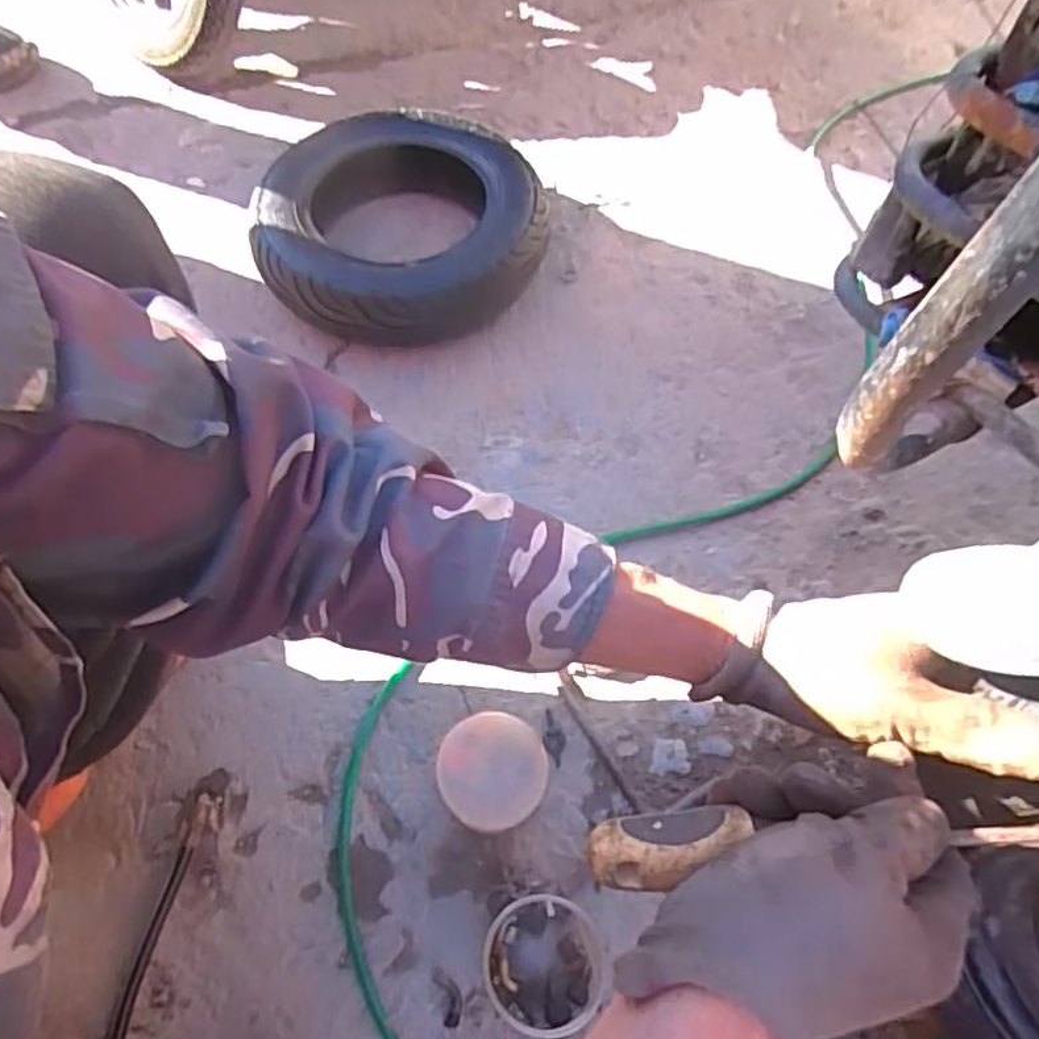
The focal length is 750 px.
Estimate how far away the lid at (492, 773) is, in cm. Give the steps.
Edge pixels: (492, 711), (492, 835)
Actual size ≈ 9.5 cm
Size in the image = 835 − 711 = 124 px
Depth = focal length × actual size / size in the image = 750 × 9.5 / 124 = 57.5 cm
